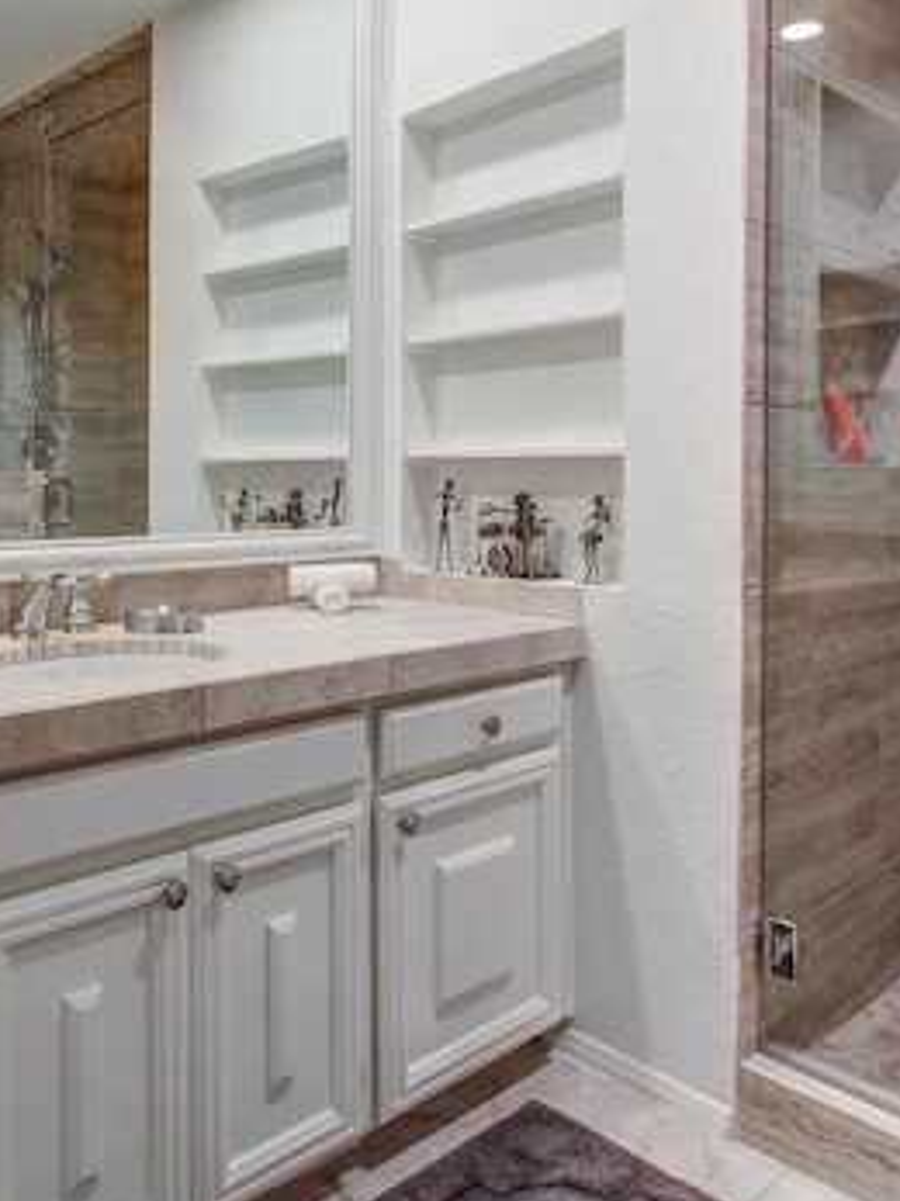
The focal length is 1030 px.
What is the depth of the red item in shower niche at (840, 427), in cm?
210.9
